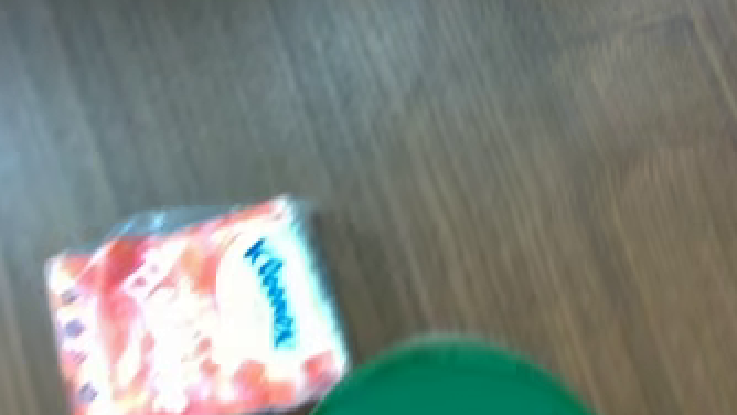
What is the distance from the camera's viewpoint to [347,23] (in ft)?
0.74

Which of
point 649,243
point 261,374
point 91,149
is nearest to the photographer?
point 261,374

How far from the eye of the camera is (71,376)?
0.19m

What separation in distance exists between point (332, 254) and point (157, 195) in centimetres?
5.7

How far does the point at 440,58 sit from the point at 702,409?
0.13 metres

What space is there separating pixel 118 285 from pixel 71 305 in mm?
12

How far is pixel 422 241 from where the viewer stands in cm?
21.3

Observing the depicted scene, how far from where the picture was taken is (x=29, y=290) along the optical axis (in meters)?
0.22

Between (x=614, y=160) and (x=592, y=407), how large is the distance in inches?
2.87

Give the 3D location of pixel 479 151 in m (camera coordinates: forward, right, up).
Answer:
(0.215, 0.034, 0.017)

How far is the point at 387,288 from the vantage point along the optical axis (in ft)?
0.69

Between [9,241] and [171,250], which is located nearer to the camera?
[171,250]

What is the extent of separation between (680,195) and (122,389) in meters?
0.17

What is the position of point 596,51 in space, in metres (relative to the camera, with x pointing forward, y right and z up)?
(0.216, 0.069, 0.047)

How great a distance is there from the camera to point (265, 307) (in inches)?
7.33

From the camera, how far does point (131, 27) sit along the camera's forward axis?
0.759 feet

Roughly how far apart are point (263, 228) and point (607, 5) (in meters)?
0.12

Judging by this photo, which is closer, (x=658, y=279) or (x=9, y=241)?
(x=658, y=279)

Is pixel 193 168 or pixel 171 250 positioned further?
pixel 193 168

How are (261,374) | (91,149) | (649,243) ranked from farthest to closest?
(91,149)
(649,243)
(261,374)

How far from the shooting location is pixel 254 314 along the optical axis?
187 mm

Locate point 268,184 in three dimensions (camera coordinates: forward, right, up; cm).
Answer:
(22.0, -3.0, 0.7)

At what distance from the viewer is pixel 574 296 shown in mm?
206
